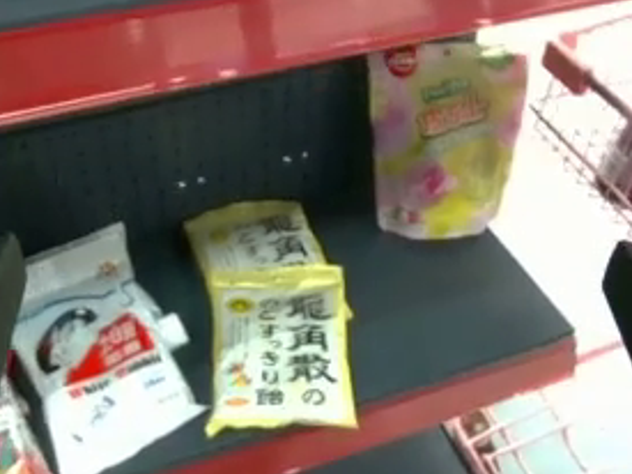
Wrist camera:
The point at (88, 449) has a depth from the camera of 0.607 m.
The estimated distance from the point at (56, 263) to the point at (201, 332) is 0.151 m.
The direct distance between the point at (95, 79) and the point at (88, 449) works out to 0.370 m.
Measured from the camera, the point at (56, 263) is 0.696 m away.
